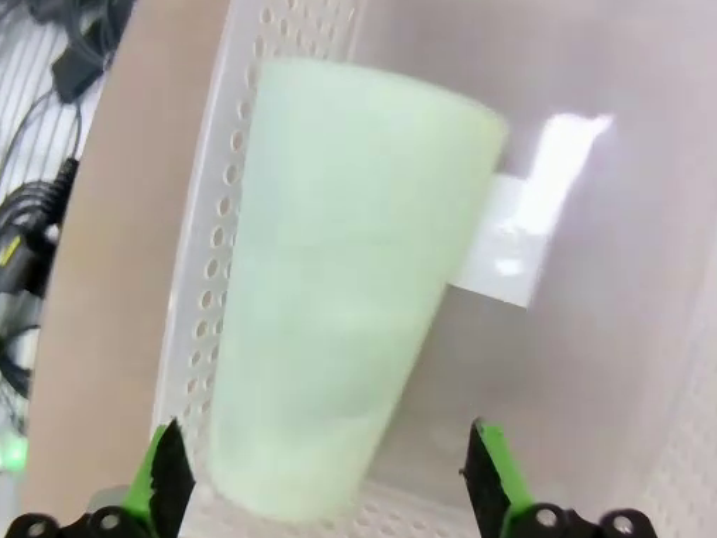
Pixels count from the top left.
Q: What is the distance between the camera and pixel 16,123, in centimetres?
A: 49.6 centimetres.
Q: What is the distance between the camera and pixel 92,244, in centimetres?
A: 27.9 centimetres.
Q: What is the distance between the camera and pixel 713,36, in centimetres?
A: 18.7 centimetres.
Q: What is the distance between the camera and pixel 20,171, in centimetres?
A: 48.9 centimetres.
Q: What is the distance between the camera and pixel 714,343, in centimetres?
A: 19.2 centimetres.
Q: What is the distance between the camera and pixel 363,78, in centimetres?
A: 12.8 centimetres.
